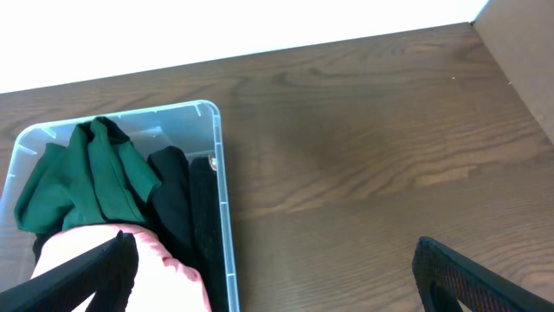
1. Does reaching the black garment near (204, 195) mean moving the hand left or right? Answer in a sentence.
Relative to the end effector, the black garment near (204, 195) falls on the left.
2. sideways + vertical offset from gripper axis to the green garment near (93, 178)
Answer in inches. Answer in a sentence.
It's 8.2 inches left and 3.4 inches down in the gripper's frame.
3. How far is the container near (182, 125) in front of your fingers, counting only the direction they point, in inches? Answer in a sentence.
Projected onto the approach axis, the distance from the fingertips to the container near (182, 125) comes to 12.9 inches.
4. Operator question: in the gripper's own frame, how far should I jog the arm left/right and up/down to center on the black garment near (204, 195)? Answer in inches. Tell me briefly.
You'd move 3.6 inches left and 5.0 inches down.
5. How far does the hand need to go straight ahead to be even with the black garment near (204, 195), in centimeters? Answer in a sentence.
Projected onto the approach axis, the distance from the fingertips to the black garment near (204, 195) comes to 23.4 centimeters.
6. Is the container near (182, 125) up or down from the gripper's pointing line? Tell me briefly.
Move down.
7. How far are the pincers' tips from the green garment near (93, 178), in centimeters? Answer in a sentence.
Distance from the claw tips to the green garment near (93, 178) is estimated at 30.6 centimeters.
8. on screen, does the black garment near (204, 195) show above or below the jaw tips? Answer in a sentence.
In the picture, the black garment near (204, 195) is above the jaw tips.
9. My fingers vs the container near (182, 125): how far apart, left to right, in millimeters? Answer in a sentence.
I need to move sideways to line up with the container near (182, 125), and the move is 141 millimeters left.
